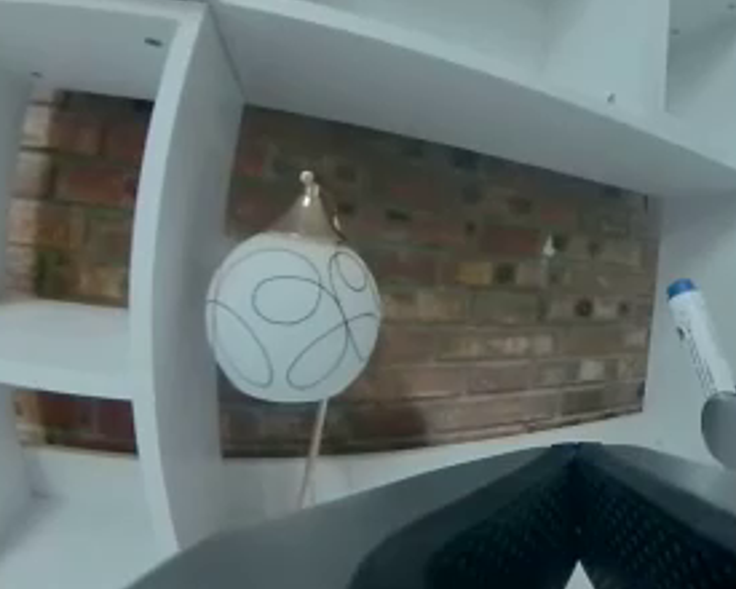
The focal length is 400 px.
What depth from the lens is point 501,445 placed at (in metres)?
0.59

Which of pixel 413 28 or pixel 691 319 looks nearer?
pixel 691 319

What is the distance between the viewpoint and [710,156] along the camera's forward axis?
0.32 m

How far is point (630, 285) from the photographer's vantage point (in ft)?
2.18

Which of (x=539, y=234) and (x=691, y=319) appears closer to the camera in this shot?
(x=691, y=319)

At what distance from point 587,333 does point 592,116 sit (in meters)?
0.47

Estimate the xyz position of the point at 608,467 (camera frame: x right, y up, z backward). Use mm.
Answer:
(54, -45, -85)

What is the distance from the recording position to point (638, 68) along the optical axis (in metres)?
0.32

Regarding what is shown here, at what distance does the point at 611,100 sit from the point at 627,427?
0.57 metres

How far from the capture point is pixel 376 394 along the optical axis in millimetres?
627

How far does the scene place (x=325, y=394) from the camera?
31.9 centimetres

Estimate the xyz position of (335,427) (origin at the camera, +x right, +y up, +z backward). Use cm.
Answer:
(-5.3, -19.1, -62.4)

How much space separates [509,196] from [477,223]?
0.235 feet

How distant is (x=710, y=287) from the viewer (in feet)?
1.58

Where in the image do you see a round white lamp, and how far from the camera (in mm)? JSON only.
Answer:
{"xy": [293, 325], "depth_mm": 287}

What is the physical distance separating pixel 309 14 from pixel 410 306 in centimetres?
42.4

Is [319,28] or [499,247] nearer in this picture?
[319,28]

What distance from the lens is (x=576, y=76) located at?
428 mm
